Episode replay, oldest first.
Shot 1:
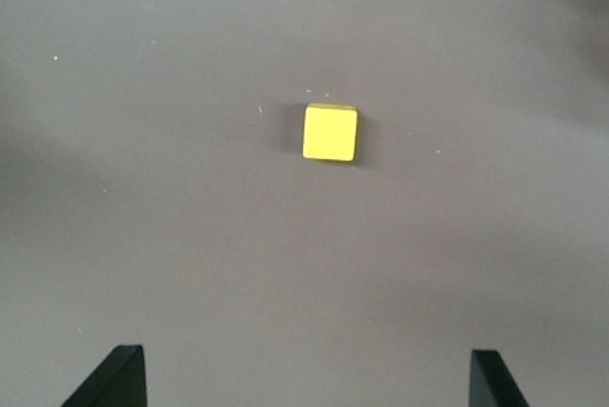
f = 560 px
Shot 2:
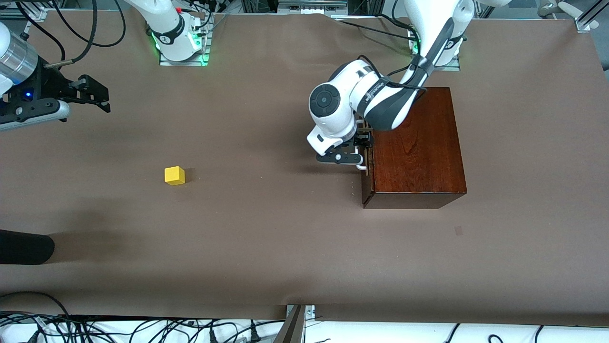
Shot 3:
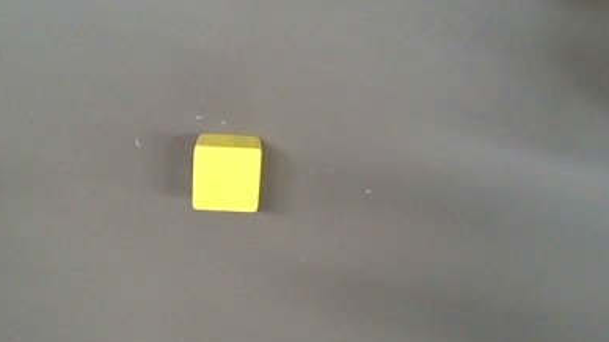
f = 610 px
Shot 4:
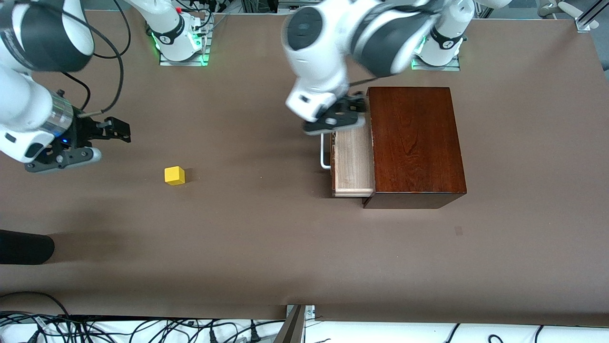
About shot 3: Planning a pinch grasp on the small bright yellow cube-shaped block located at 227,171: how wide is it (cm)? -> About 5.2 cm, judging by the image.
